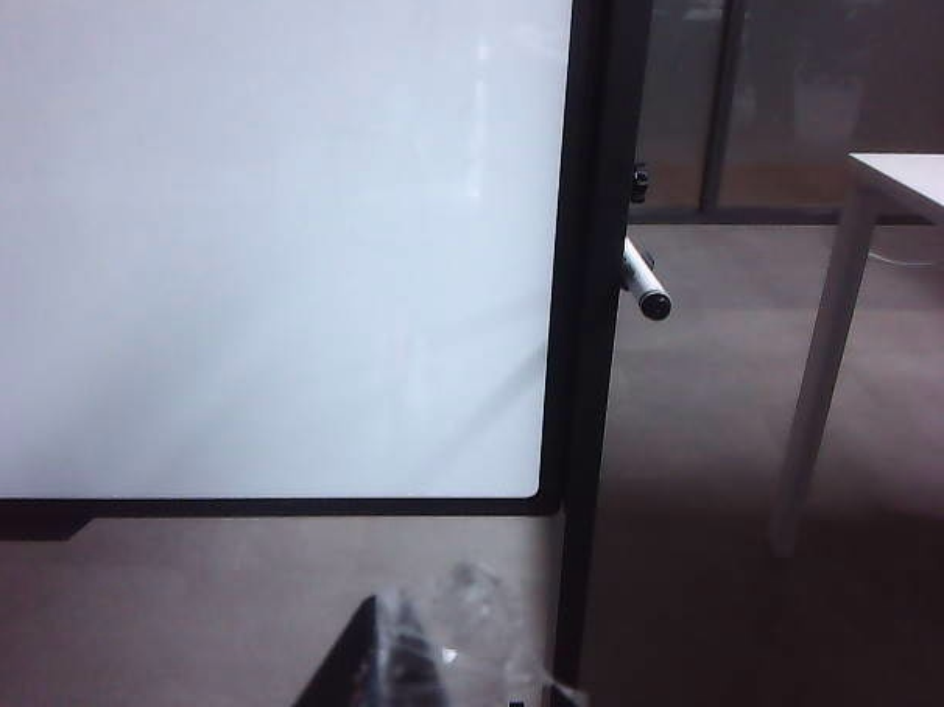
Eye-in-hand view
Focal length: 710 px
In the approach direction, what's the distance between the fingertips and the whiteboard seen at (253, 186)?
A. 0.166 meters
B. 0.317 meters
B. 0.317 meters
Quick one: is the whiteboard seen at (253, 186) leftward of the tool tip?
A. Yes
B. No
A. Yes
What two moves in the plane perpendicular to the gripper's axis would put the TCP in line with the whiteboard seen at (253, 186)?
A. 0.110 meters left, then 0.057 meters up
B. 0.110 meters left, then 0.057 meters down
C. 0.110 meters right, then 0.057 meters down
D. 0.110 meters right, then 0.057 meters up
B. 0.110 meters left, then 0.057 meters down
